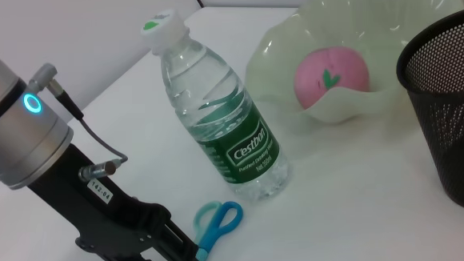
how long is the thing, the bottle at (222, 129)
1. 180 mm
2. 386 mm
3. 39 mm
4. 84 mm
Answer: 1.
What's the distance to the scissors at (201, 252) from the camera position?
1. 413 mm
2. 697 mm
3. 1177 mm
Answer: 1.
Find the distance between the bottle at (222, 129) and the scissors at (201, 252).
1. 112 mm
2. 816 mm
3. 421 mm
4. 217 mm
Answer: 1.
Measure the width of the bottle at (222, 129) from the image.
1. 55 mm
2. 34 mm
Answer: 1.
